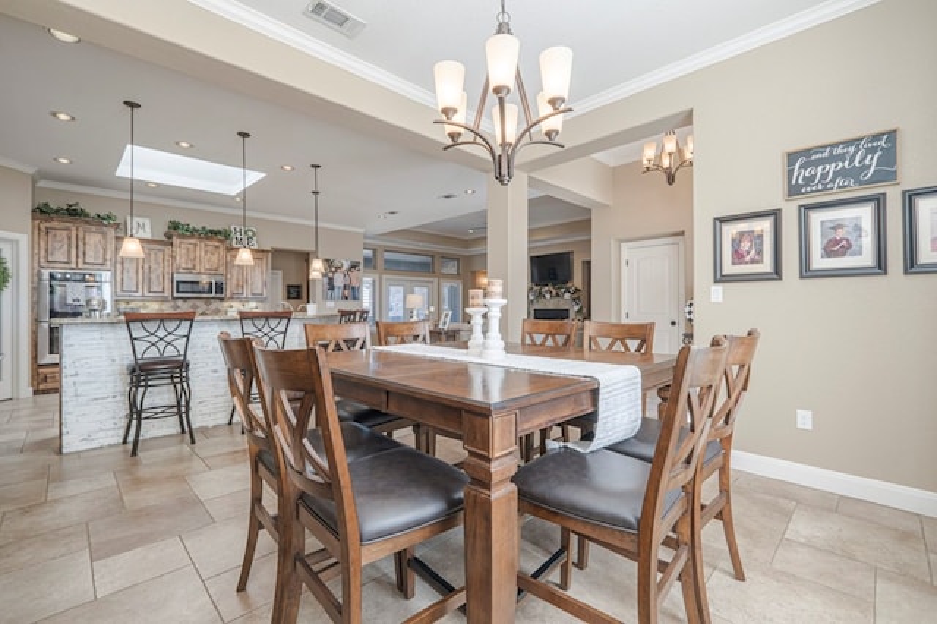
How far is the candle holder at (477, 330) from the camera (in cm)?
205.3
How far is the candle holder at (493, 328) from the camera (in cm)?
187.9
